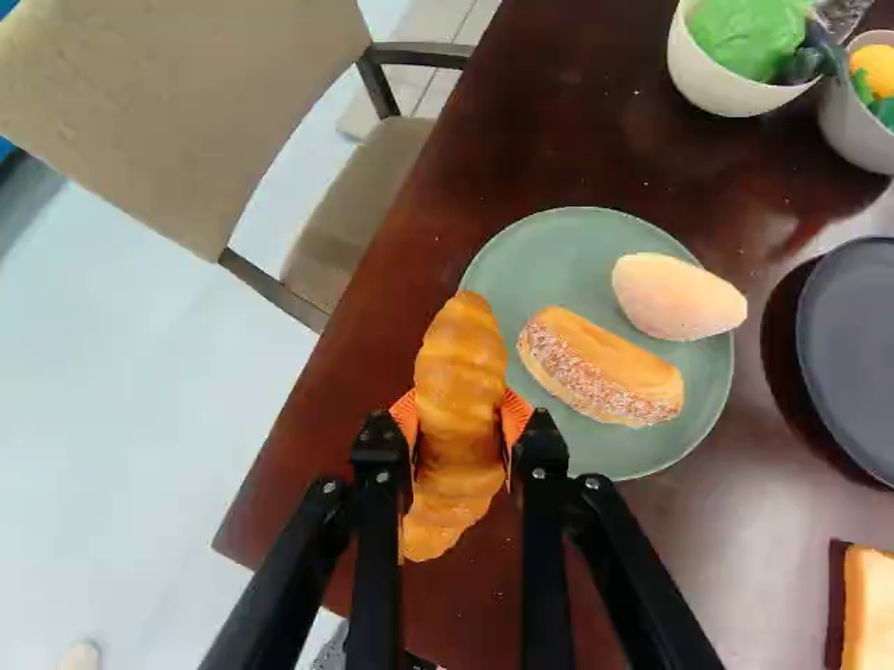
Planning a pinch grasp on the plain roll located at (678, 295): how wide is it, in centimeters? A grasp on the plain roll located at (678, 295) requires a jaw opening of about 6.6 cm.
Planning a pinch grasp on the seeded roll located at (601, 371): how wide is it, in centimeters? A grasp on the seeded roll located at (601, 371) requires a jaw opening of about 6.9 cm.
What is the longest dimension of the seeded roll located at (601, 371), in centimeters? The actual length of the seeded roll located at (601, 371) is close to 13.2 cm.
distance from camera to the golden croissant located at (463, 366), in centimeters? In camera coordinates, the golden croissant located at (463, 366) has a depth of 15.9 cm.
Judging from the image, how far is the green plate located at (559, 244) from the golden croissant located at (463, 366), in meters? The actual distance between the green plate located at (559, 244) and the golden croissant located at (463, 366) is close to 0.230 m.
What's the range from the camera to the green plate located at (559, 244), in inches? The range from the camera to the green plate located at (559, 244) is 13.1 in.
